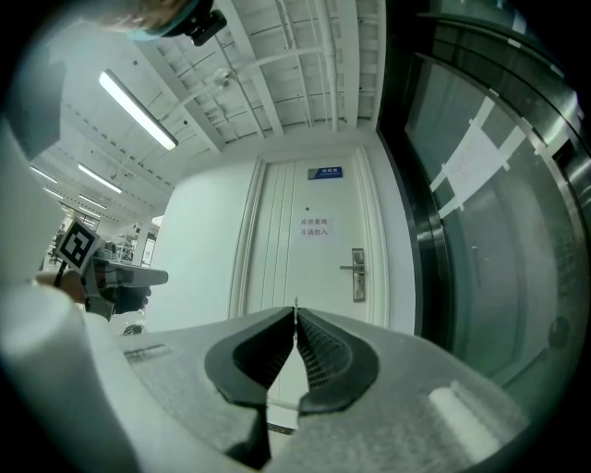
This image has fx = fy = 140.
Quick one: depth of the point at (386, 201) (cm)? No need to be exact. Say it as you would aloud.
eighty-nine centimetres
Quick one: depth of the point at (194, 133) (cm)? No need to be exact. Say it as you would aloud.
one hundred forty-three centimetres
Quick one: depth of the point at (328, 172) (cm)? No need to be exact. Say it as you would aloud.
one hundred eleven centimetres
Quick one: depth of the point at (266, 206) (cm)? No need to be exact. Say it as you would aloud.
one hundred fourteen centimetres
